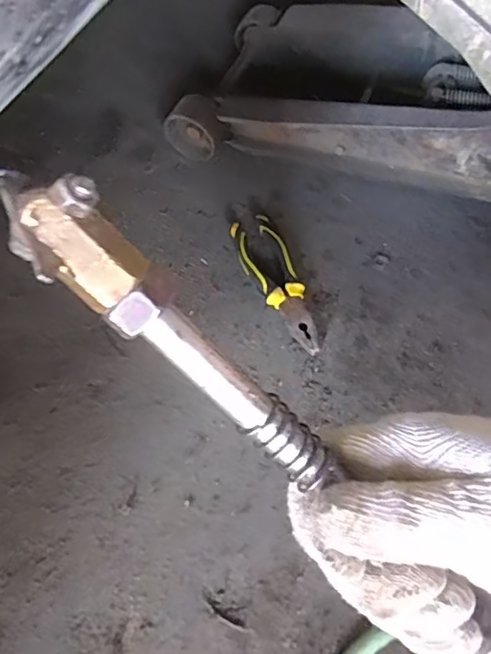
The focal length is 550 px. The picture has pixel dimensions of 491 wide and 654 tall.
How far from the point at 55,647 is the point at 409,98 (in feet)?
2.528

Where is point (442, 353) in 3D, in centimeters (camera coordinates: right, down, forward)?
(21.1, 2.4, 57.9)

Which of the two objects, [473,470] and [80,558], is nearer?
[473,470]

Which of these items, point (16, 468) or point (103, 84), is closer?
point (16, 468)

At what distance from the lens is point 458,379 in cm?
56.3

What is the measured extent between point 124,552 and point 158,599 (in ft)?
0.168

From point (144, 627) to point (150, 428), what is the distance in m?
0.170

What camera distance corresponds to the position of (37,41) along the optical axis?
18.1 cm

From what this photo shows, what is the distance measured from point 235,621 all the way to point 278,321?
0.286m

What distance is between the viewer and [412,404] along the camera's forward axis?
55.7 centimetres

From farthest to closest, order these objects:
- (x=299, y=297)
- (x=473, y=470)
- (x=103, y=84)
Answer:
(x=103, y=84), (x=299, y=297), (x=473, y=470)

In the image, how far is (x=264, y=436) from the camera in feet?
0.679

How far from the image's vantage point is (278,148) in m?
0.748

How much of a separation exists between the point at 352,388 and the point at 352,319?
3.26 inches

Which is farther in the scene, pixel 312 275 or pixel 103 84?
pixel 103 84

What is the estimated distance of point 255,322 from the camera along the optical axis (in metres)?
0.623

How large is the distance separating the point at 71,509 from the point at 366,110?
52.6 cm

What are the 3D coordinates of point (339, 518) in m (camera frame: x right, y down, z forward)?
(0.034, 0.066, 0.200)

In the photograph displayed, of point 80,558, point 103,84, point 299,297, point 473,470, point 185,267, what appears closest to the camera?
point 473,470

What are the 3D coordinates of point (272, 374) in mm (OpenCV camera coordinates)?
(31, 46, 589)

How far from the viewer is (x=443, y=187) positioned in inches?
26.23

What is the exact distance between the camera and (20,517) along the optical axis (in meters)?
0.550

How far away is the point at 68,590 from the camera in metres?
0.514
